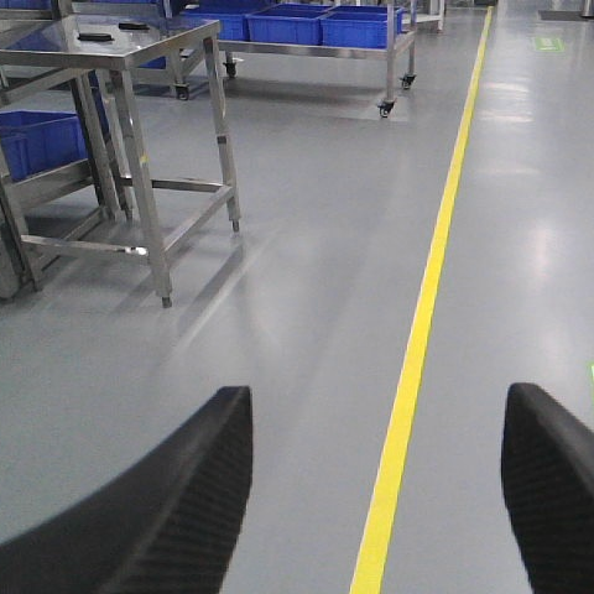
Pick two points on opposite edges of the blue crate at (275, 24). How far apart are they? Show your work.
True span ≈ 47.9 cm
Endpoints: (247, 23), (319, 27)
Apparent span = √((319 − 247)² + (27 − 23)²) = 72 px
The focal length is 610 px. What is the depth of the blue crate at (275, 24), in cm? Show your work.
Distance from the camera = focal length × true span ÷ apparent span = 610 × 47.9 ÷ 72 = 405.8 cm
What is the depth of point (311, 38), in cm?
385.8
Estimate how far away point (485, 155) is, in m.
3.29
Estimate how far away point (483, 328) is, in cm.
191.5
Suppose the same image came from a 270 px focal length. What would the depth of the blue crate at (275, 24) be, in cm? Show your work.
Distance from the camera = focal length × true span ÷ apparent span = 270 × 47.9 ÷ 72 = 179.6 cm
